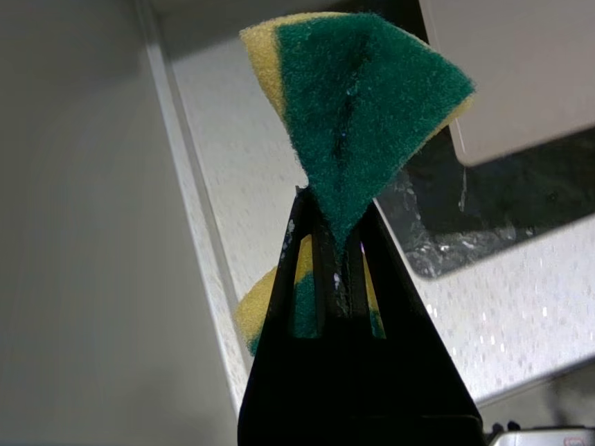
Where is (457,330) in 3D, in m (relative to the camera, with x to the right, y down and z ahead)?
(0.127, 0.085, 0.360)

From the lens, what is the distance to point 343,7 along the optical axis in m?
0.591

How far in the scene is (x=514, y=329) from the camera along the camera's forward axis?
35.2 centimetres

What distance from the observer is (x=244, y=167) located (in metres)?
0.468

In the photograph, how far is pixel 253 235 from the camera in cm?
42.8

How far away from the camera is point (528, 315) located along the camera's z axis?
0.355 m

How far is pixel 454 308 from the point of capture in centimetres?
36.8

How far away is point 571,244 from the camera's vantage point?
0.373m

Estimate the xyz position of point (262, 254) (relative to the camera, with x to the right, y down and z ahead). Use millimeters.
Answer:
(-33, 29, 418)

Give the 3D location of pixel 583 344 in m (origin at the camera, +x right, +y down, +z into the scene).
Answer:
(0.214, 0.091, 0.338)

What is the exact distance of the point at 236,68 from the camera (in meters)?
0.541

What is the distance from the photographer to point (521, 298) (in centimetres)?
36.2

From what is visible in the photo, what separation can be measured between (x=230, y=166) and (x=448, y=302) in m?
0.250

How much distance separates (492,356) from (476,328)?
2.3 centimetres
